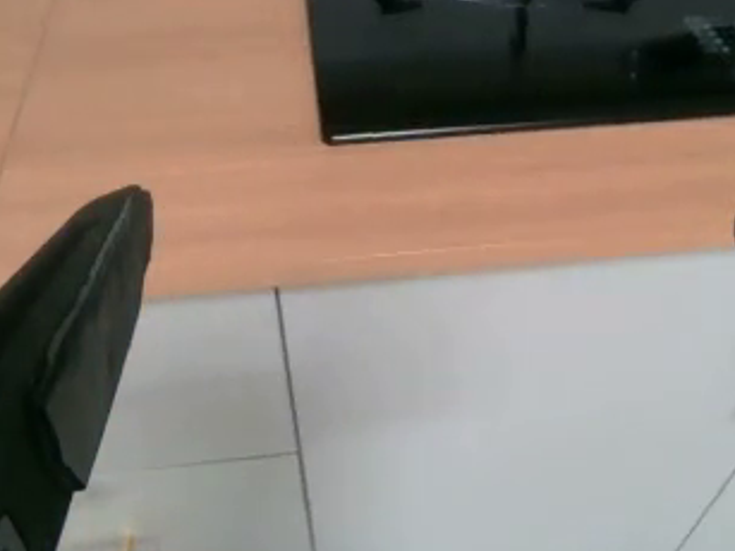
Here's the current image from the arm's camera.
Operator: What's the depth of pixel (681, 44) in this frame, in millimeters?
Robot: 564 millimeters
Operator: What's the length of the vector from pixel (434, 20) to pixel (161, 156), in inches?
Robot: 9.2 inches
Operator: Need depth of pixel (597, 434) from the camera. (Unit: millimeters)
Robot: 687 millimeters
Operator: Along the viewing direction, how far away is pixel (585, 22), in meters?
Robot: 0.579 meters
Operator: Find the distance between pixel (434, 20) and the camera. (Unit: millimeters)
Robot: 578 millimeters
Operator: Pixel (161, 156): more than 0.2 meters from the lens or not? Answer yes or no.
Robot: yes
